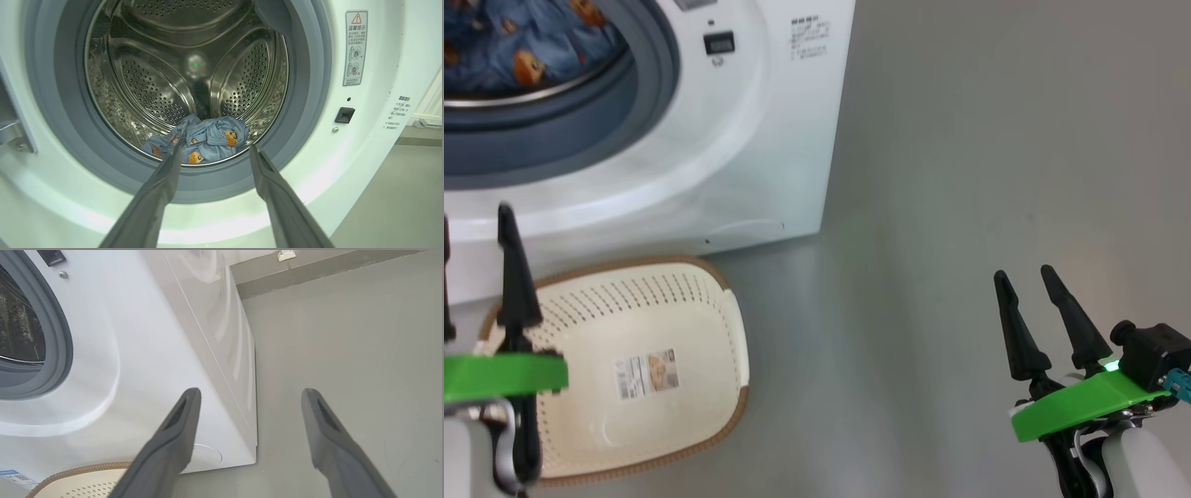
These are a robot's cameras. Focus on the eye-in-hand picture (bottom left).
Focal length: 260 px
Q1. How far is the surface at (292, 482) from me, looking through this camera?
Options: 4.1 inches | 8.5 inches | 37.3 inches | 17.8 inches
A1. 17.8 inches

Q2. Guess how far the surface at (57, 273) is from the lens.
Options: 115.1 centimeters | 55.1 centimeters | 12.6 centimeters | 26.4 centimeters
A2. 26.4 centimeters

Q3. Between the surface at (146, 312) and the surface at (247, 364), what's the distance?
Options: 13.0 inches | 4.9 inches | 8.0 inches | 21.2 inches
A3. 13.0 inches

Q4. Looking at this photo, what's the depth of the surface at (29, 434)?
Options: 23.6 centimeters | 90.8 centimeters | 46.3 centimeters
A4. 46.3 centimeters

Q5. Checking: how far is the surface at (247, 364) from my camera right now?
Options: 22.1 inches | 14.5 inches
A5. 22.1 inches

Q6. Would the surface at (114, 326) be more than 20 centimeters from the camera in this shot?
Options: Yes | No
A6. Yes

